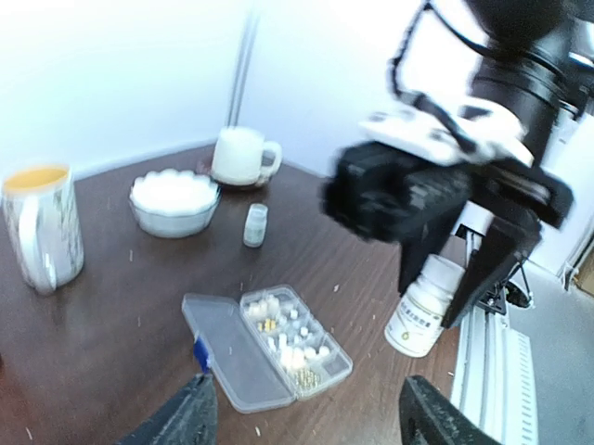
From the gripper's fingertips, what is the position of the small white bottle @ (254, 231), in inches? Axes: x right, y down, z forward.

(-2.8, -2.1, 13.5)

